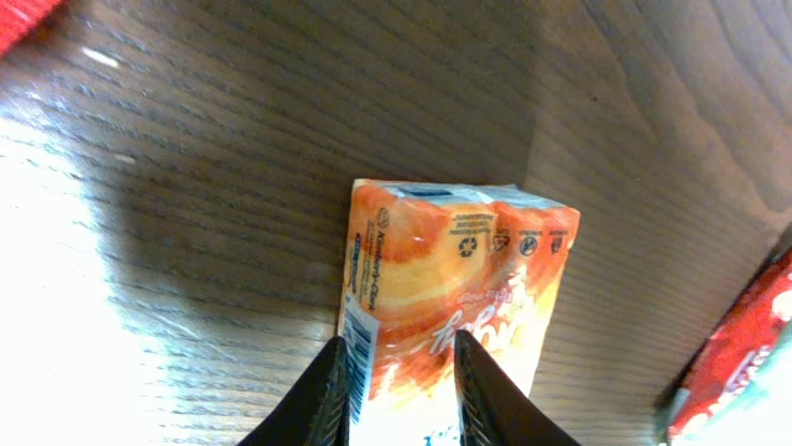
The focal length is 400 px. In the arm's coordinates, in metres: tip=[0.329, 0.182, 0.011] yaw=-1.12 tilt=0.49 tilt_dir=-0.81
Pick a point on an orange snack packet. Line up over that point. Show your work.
Orange snack packet: pixel (458, 247)
Where the gripper would land: (391, 368)
Offset right in the image ≈ 0.011 m
Offset up in the image ≈ 0.032 m
Image right, in the arm's axes = (cos(yaw), sin(yaw)) = (cos(-1.12), sin(-1.12)) = (0.436, -0.900)
Image up, in the arm's axes = (-sin(yaw), cos(yaw)) = (0.900, 0.436)
Move = offset right × image right + offset up × image up = 0.011 × (0.436, -0.900) + 0.032 × (0.900, 0.436) = (0.034, 0.004) m
Target = tip + move = (0.329, 0.182) + (0.034, 0.004) = (0.363, 0.186) m
Length of the move = √(0.034² + 0.004²) = 0.034 m
Lined up before moving (within 0.02 m)? 0.034 ≥ 0.02, so no
